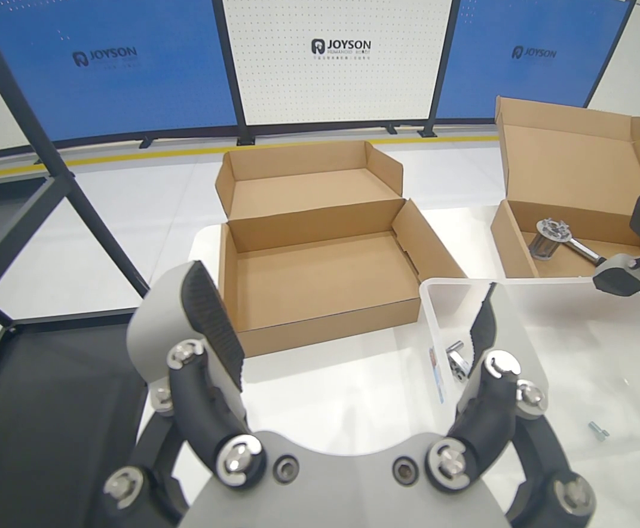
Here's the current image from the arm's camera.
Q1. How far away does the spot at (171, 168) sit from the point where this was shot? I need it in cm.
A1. 185.8 cm

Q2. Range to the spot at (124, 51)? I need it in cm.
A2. 160.9 cm

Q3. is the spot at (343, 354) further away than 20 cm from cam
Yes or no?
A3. Yes

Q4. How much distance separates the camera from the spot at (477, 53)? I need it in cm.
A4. 184.1 cm

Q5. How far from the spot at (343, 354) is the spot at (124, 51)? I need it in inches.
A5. 85.1 in

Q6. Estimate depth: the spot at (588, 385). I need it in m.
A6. 0.332 m

